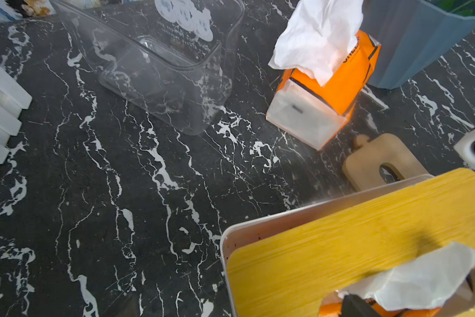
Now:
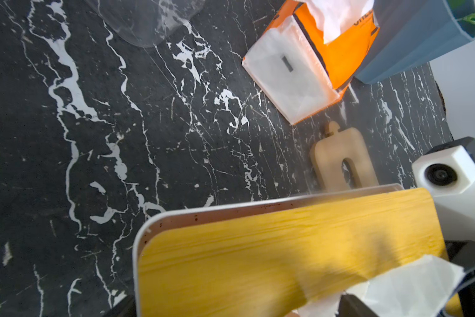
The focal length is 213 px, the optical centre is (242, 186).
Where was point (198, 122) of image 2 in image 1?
[240, 171]
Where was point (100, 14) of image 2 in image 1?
[172, 124]
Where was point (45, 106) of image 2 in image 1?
[151, 188]
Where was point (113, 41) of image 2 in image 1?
[180, 137]
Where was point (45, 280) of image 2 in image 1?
[163, 293]
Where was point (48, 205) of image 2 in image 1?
[159, 246]
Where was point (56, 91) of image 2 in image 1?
[155, 177]
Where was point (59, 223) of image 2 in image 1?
[166, 256]
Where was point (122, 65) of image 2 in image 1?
[187, 150]
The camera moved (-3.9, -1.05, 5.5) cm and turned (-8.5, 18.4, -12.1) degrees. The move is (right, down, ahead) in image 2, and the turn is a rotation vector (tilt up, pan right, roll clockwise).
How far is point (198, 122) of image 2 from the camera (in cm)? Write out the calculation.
Same point in image 1: (240, 171)
Lens distortion: small, but non-square pixels can throw off triangulation
Depth by eye ≈ 20.3 cm
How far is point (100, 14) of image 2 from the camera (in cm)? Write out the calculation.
Same point in image 1: (172, 124)
Lens distortion: small, but non-square pixels can throw off triangulation
Depth by eye ≈ 17.6 cm
